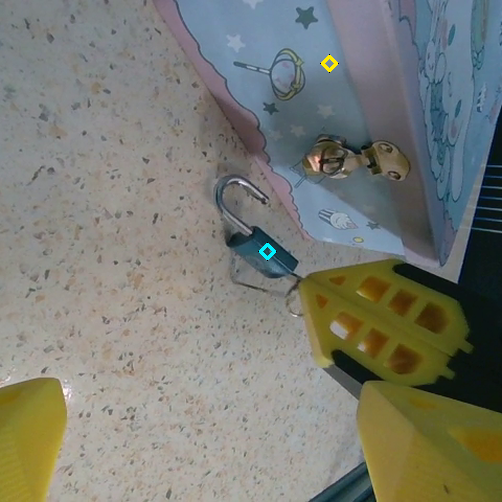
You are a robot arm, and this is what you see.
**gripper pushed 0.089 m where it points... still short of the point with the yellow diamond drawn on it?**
no

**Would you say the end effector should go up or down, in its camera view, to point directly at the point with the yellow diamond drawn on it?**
up

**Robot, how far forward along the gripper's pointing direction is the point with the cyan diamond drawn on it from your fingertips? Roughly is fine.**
0.08 m

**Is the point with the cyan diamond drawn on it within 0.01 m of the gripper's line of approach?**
no

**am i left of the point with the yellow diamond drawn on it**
yes

